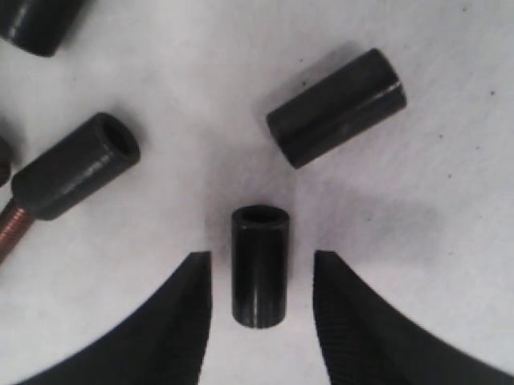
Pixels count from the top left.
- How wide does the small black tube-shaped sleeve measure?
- Around 17 mm
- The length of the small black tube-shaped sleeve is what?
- Around 39 mm
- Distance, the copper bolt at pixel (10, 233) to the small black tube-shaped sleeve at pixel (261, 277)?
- Around 79 mm
